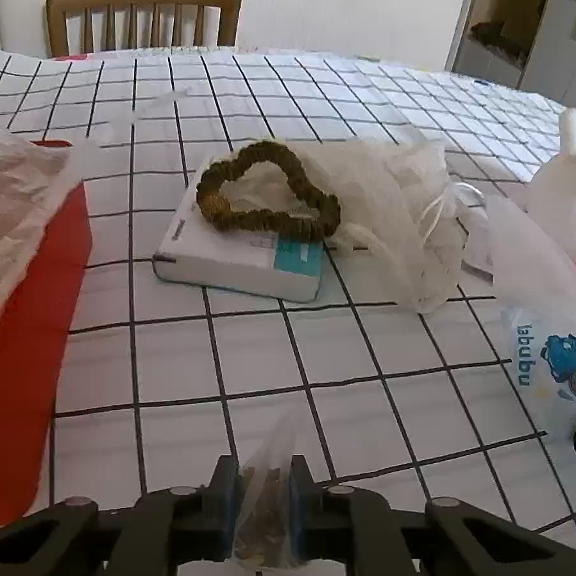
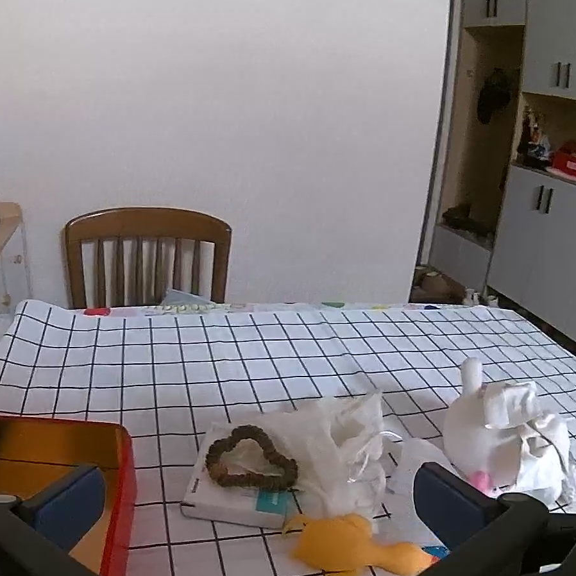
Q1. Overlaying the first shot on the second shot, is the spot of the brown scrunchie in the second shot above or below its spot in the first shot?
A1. Below.

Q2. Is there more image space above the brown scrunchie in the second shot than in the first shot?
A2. Yes.

